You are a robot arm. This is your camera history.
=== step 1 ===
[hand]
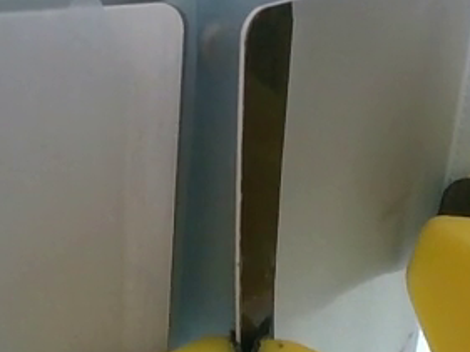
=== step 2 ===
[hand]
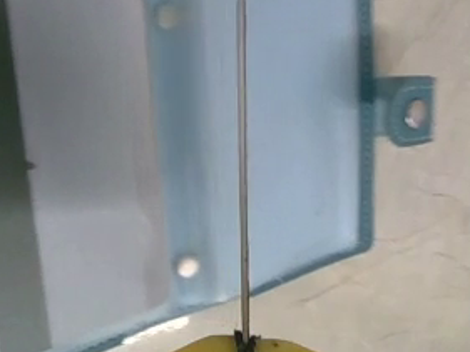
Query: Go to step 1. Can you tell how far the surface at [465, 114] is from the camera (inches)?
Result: 4.6 inches
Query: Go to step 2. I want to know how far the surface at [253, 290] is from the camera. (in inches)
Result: 8.1 inches
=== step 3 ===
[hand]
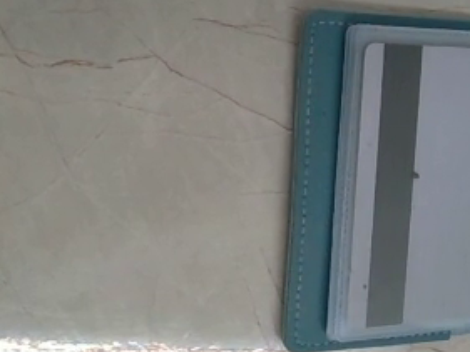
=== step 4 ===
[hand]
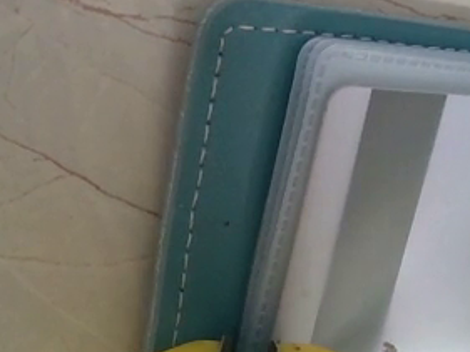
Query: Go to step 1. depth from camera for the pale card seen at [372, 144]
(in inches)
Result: 4.0 inches
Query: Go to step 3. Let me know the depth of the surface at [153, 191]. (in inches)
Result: 7.4 inches
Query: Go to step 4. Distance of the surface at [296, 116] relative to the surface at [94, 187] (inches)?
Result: 1.1 inches
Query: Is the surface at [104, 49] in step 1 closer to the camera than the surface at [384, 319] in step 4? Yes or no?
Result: Yes
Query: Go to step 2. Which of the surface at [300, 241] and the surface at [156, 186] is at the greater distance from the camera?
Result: The surface at [300, 241]
